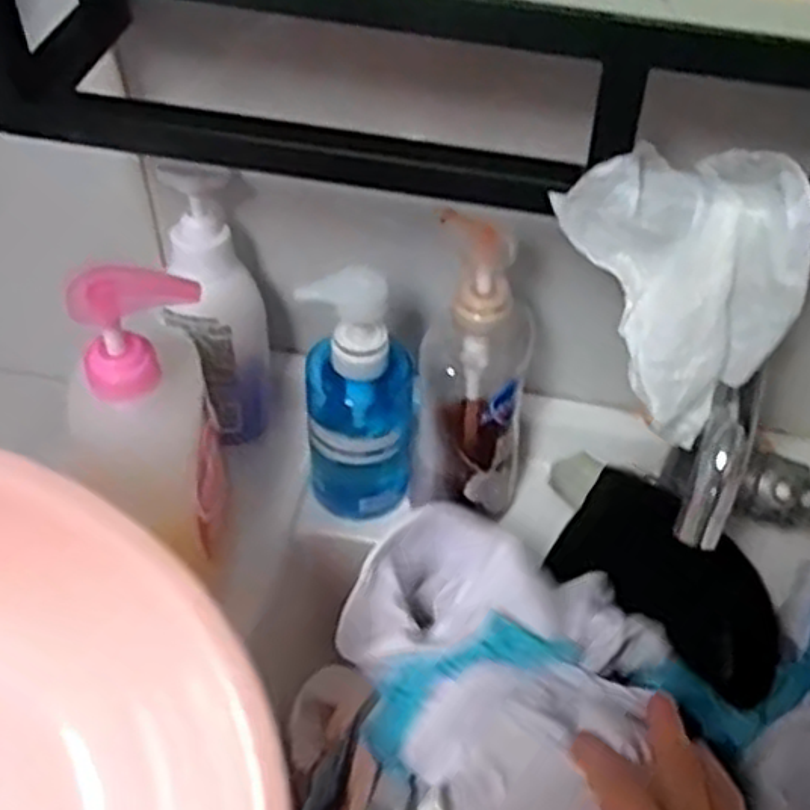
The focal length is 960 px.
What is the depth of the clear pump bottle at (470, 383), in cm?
59.4
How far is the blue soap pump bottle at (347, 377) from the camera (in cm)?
62.1
